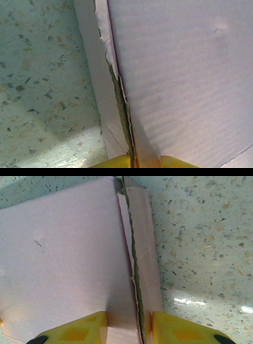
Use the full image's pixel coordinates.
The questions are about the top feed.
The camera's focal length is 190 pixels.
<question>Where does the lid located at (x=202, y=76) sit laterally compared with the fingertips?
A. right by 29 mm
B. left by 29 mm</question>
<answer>A</answer>
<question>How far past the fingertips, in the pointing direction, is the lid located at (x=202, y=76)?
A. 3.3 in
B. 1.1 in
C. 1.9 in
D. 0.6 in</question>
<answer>B</answer>
